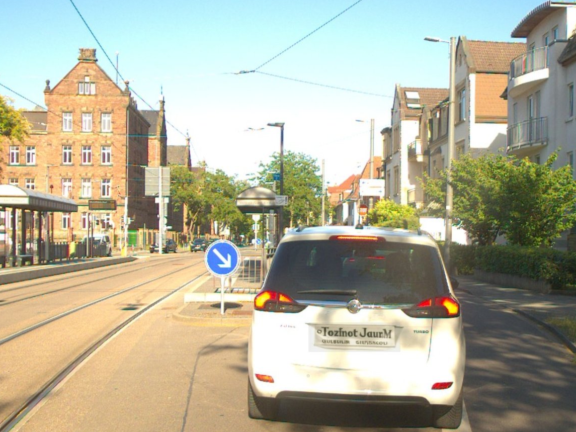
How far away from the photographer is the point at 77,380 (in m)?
8.87

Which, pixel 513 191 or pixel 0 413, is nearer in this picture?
pixel 0 413

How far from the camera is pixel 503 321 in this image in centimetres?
1604

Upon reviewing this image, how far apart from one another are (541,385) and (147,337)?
6.28 meters

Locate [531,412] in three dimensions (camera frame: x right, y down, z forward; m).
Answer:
(2.28, 1.76, 7.48)

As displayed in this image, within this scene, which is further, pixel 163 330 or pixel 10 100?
pixel 10 100

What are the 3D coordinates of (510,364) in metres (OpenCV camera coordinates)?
(2.89, 1.84, 10.38)

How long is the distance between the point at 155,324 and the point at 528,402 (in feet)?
26.9

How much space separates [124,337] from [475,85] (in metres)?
40.8

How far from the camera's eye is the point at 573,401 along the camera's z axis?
317 inches

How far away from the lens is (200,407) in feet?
24.5

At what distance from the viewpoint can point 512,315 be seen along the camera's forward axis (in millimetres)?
17321

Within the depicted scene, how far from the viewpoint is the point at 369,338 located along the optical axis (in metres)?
6.21

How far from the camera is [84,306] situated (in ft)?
61.2

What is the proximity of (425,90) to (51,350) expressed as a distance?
201ft

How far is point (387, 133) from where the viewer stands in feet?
247

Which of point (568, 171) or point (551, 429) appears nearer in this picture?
point (551, 429)

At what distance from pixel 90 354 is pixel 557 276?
16.0 metres

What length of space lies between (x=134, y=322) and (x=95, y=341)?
116 inches

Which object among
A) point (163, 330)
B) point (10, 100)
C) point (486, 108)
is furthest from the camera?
point (10, 100)

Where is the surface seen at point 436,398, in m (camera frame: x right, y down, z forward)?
(1.13, 1.32, 6.10)

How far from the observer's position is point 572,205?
98.1 feet

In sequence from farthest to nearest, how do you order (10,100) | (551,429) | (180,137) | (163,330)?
1. (10,100)
2. (180,137)
3. (163,330)
4. (551,429)
